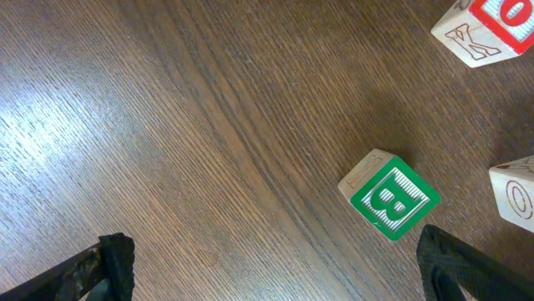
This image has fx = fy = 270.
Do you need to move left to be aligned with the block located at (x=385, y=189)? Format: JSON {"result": false}
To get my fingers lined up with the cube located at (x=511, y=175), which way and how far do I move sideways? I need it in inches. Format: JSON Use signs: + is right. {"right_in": 4.8}
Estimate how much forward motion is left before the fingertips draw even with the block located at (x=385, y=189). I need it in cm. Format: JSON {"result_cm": 3.3}
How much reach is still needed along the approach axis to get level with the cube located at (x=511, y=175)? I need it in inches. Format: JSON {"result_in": 1.7}
